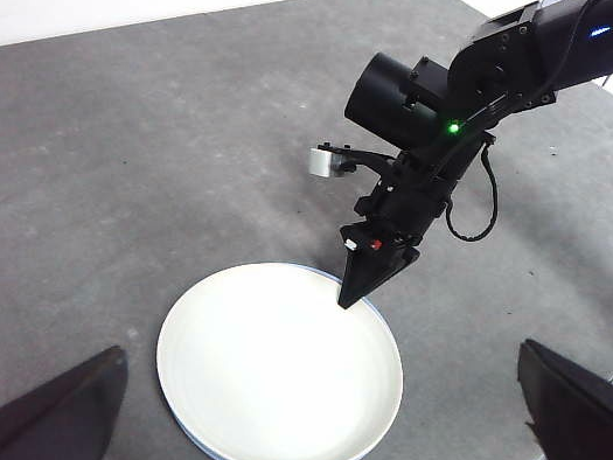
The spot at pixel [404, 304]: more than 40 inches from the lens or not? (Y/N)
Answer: N
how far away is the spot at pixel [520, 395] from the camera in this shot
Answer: Maybe 19.0 inches.
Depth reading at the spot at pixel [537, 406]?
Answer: It's 4.3 inches away.
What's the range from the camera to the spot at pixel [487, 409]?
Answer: The spot at pixel [487, 409] sits about 18.4 inches away.
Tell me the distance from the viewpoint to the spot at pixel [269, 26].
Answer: It's 35.0 inches away.
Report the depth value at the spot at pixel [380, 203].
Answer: About 18.4 inches from the camera.
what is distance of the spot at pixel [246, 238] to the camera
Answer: It's 22.0 inches away.
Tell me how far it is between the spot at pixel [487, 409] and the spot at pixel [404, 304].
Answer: I'd say 4.8 inches.
